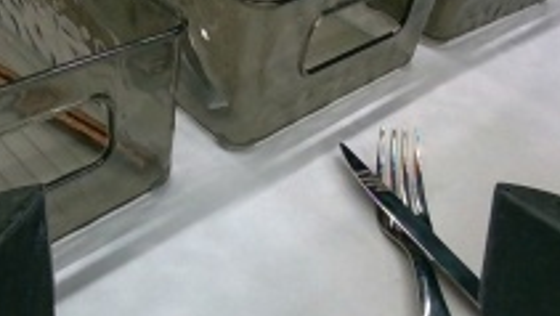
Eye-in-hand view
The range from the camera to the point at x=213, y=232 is 23.2 cm.
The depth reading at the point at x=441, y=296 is 22.0 cm.
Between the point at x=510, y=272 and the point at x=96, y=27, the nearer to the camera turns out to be the point at x=510, y=272.
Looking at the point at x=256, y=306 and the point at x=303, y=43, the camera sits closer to the point at x=256, y=306.
